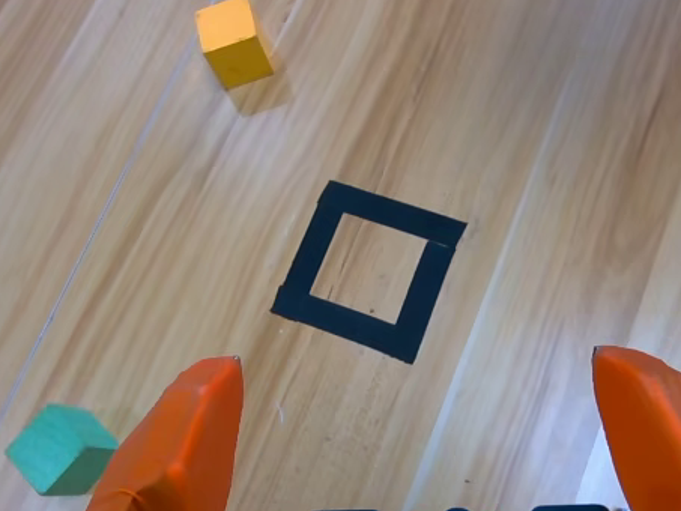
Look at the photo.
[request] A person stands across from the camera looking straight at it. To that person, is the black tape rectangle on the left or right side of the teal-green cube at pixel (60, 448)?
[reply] left
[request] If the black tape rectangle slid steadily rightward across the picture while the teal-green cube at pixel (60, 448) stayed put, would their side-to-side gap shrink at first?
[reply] no
